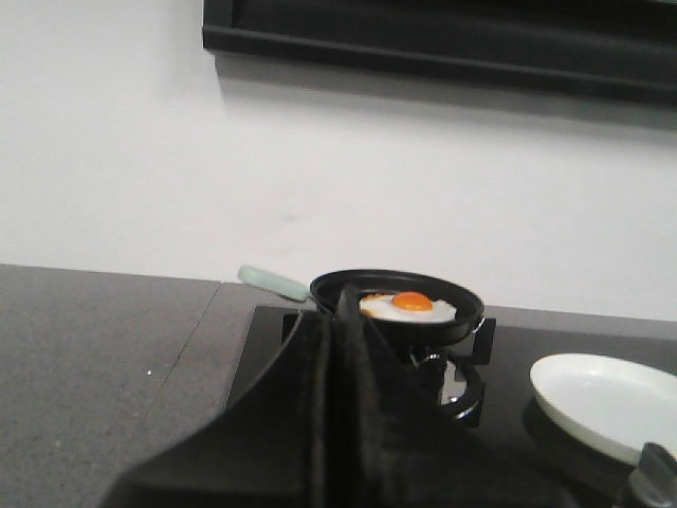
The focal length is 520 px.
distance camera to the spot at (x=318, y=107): 72.1 cm
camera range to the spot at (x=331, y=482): 8.2 cm
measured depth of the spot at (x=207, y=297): 70.1 cm
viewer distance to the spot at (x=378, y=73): 67.7 cm
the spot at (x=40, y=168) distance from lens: 72.2 cm
